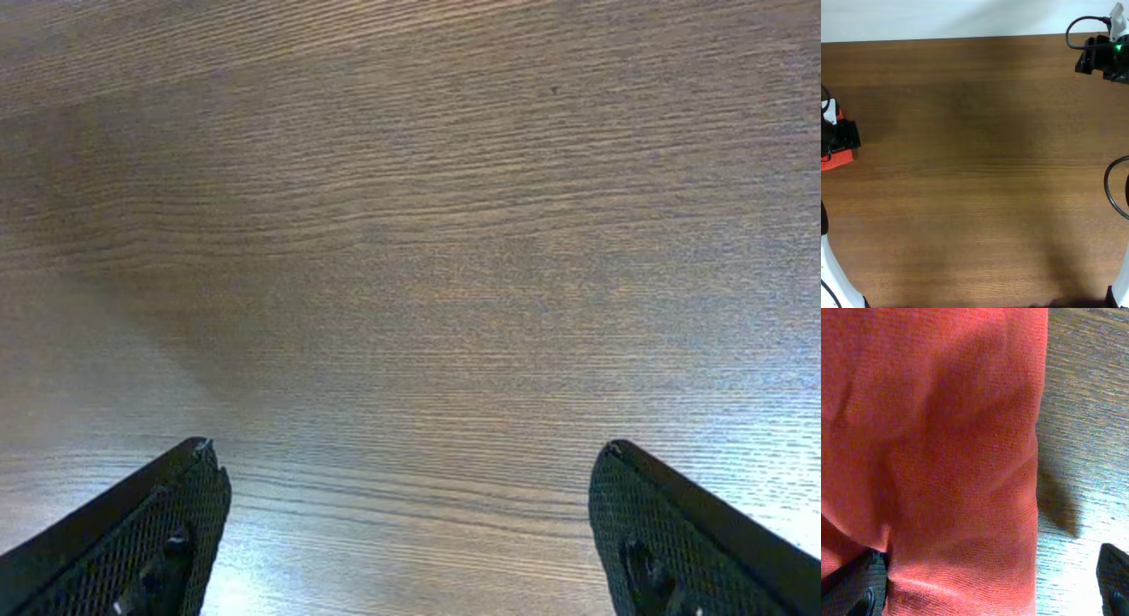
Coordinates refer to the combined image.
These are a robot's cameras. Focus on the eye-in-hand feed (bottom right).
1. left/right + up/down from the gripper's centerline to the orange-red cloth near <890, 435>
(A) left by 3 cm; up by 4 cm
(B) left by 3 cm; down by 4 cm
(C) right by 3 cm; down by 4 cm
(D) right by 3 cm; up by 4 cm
(A) left by 3 cm; up by 4 cm
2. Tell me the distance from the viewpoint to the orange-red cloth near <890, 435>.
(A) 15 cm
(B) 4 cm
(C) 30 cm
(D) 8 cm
(D) 8 cm
